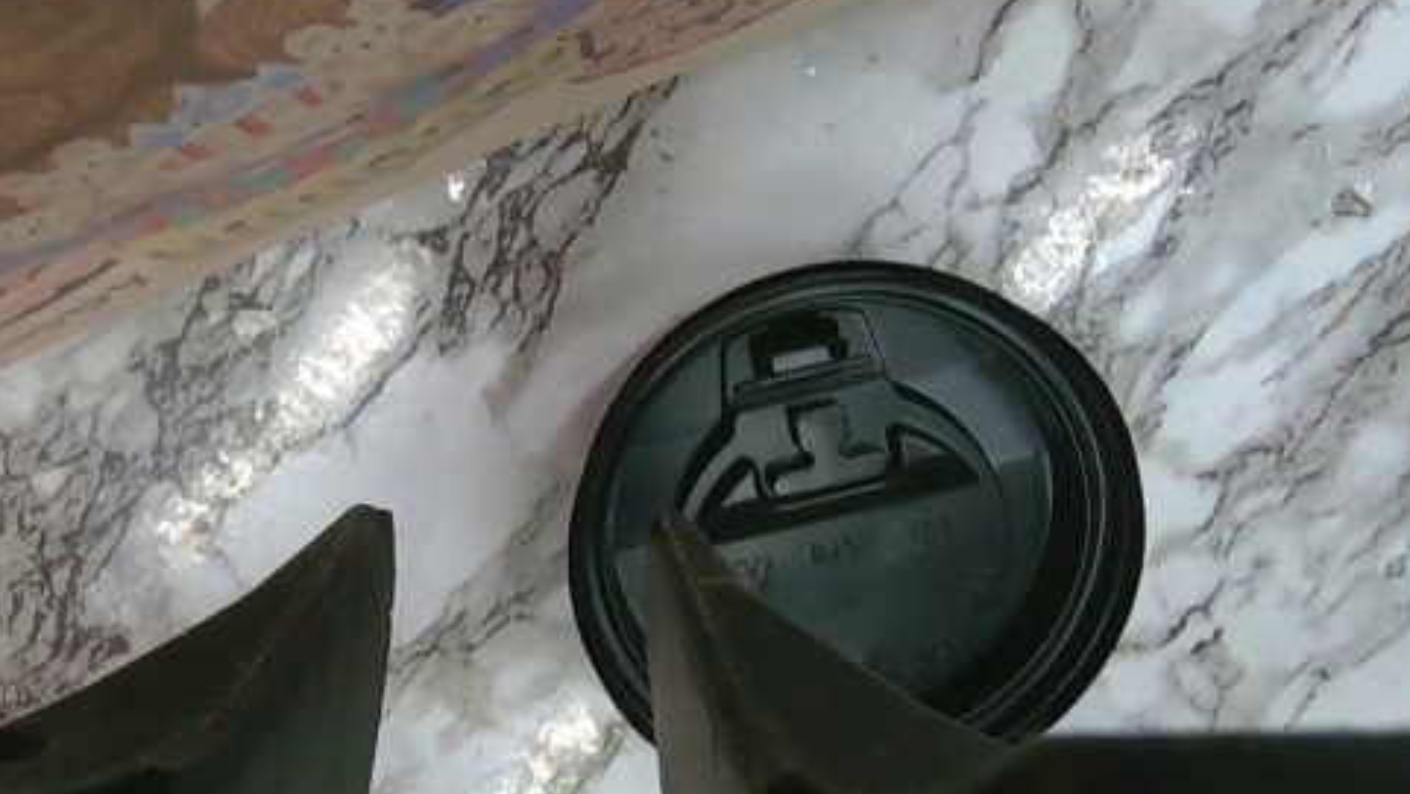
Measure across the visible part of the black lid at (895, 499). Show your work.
Physical size ≈ 9.1 cm
Endpoints: (579, 497), (1142, 502)
Apparent size = √((1142 − 579)² + (502 − 497)²) = 563 px
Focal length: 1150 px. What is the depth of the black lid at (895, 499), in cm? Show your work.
Distance = focal length × physical size / apparent size = 1150 × 9.1 / 563 = 18.6 cm
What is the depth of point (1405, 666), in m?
0.219
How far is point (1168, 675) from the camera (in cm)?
21.9
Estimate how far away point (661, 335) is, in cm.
20.5
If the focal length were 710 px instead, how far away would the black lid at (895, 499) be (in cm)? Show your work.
Distance = focal length × physical size / apparent size = 710 × 9.1 / 563 = 11.5 cm
